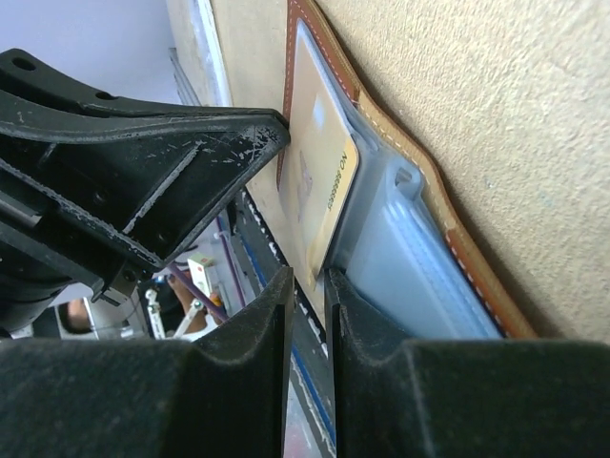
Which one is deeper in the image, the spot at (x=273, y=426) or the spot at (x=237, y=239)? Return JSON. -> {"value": "spot at (x=237, y=239)"}
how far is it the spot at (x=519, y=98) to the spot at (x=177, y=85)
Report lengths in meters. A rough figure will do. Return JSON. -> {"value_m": 0.68}
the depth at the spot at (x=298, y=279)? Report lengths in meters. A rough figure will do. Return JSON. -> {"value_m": 0.23}
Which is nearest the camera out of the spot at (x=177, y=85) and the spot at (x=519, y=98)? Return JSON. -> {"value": "spot at (x=519, y=98)"}
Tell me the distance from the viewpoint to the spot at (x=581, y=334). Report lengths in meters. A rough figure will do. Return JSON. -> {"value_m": 0.06}
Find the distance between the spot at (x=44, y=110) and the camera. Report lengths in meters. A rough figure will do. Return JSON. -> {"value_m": 0.14}
